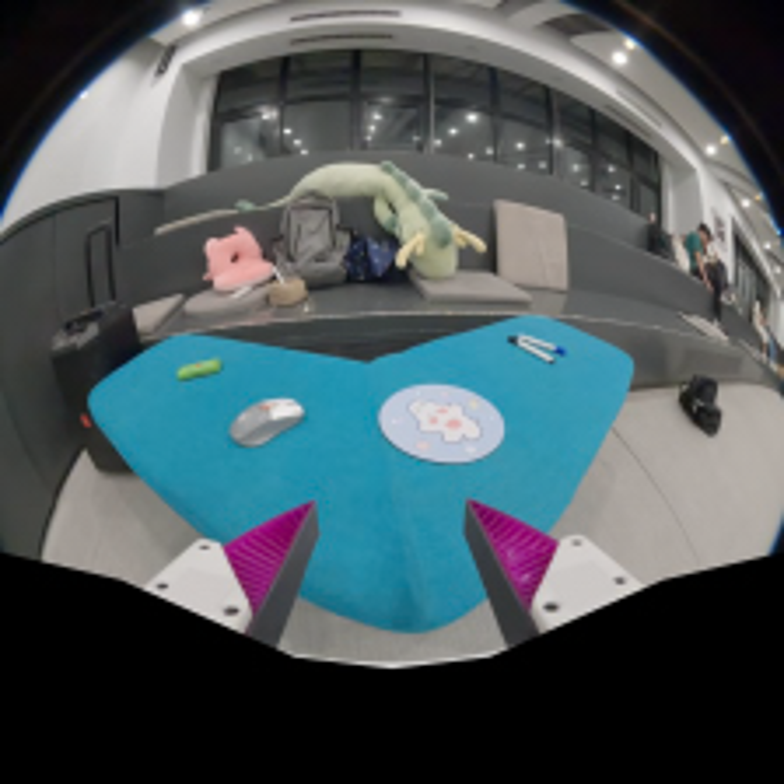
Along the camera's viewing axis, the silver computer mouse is 43 cm out.
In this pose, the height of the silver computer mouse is 4 cm.
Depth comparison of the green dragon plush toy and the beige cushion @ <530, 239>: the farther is the beige cushion.
